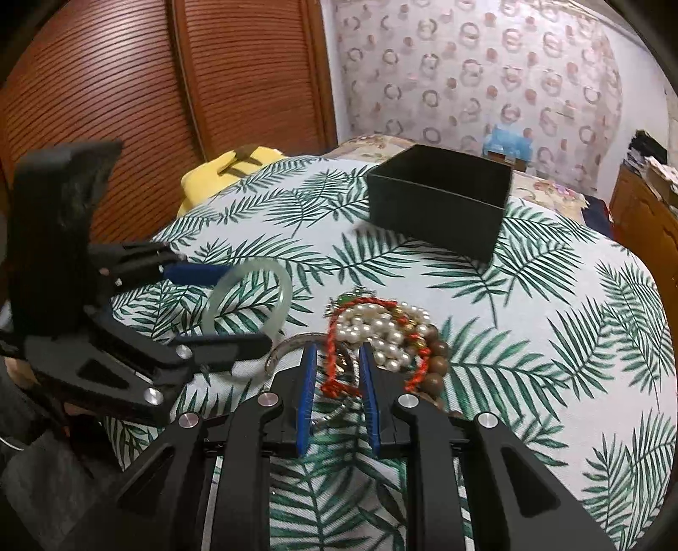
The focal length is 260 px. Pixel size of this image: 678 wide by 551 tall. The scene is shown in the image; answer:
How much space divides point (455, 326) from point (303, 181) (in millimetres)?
308

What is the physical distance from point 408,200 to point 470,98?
197.6cm

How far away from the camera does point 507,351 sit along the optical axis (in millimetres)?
145

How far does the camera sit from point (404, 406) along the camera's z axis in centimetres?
7.5

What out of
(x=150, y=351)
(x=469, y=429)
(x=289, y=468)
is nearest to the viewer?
(x=469, y=429)

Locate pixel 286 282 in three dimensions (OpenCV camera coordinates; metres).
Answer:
(-0.031, -0.002, 0.156)

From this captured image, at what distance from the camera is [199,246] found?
28.0 centimetres

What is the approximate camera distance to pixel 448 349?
142 millimetres

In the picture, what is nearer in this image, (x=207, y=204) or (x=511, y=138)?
(x=207, y=204)

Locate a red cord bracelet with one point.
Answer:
(334,381)

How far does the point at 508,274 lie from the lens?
0.192 metres

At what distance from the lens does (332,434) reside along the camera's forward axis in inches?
5.00

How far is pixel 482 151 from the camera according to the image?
5.214 feet

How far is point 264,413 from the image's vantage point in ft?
0.235

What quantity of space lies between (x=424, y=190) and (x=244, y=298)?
17.4 centimetres

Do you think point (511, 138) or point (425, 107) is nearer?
point (511, 138)

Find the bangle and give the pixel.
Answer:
[286,296]

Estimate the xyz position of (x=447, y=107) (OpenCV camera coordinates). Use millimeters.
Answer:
(835, -1365, 1519)

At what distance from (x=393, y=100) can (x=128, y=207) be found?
2.010m
